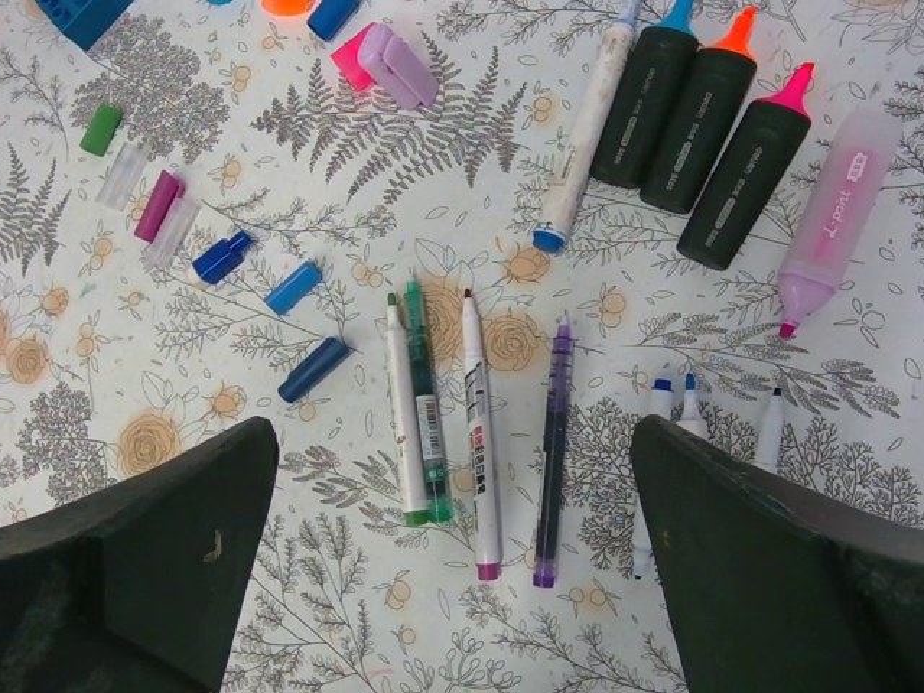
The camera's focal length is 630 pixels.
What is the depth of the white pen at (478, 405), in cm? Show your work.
Actual size ~ 13.3 cm
Edges: (471, 291), (490, 580)
Size in the image = sqrt((490 - 471)**2 + (580 - 291)**2) = 290 px
Distance from the camera = focal length * actual size / size in the image = 630 * 13.3 / 290 = 28.9 cm
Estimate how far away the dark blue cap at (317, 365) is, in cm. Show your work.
Actual size ~ 4.2 cm
Edges: (283, 400), (341, 342)
Size in the image = sqrt((341 - 283)**2 + (400 - 342)**2) = 82 px
Distance from the camera = focal length * actual size / size in the image = 630 * 4.2 / 82 = 32.3 cm
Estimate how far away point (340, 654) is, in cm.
29.3
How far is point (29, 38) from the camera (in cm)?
41.8
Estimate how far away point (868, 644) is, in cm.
6.4
